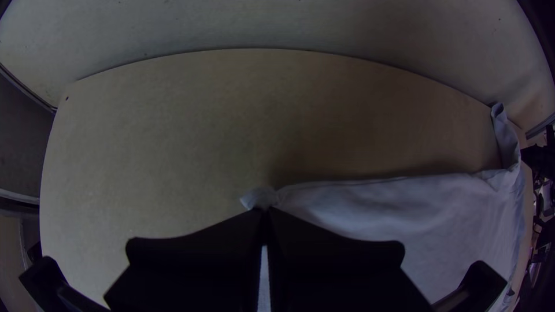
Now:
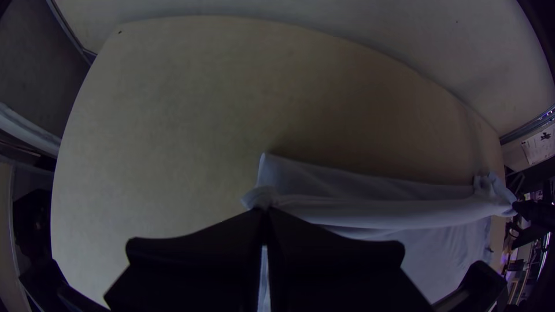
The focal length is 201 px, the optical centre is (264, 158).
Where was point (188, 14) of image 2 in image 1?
[132, 58]
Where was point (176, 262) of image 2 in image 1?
on the gripper
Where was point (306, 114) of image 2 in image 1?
hidden
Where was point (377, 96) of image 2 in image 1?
[410, 150]
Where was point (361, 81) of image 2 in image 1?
[386, 131]
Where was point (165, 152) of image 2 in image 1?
hidden
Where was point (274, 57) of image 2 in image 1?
[243, 118]
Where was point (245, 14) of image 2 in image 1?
[201, 42]
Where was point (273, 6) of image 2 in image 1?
[237, 23]
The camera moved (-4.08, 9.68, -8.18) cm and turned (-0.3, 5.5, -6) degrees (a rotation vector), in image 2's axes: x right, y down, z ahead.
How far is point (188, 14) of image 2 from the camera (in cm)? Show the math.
Match in image 1: (132, 58)
Lens distortion: too large to triangulate
Estimated depth ≈ 25.1 cm
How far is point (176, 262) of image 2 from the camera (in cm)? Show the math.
Match in image 1: it moves with the camera, so can't triangulate
Estimated depth ≈ 3.7 cm
